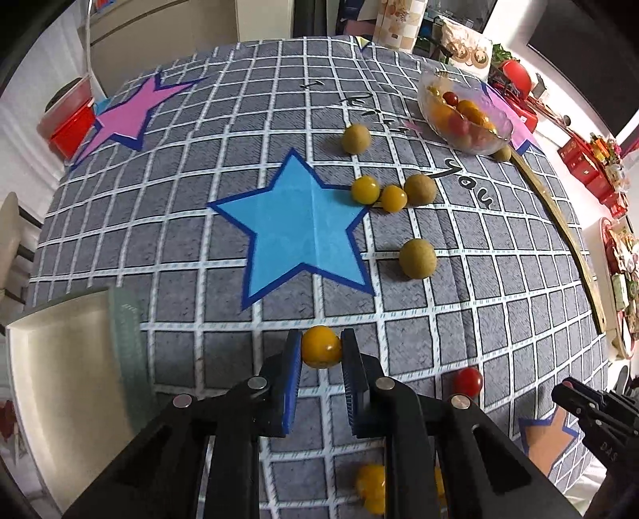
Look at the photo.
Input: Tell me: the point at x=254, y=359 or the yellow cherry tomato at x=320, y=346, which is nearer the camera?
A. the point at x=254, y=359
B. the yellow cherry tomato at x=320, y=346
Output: B
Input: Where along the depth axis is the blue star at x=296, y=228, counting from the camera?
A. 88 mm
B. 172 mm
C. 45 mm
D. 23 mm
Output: B
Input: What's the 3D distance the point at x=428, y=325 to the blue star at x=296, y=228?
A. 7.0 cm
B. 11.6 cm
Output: B
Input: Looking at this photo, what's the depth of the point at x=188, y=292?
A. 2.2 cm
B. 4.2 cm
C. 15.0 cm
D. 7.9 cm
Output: C
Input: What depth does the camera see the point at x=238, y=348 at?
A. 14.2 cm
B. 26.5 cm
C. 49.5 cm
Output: A
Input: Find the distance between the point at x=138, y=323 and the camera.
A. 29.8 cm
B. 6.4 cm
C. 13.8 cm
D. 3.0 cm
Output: C
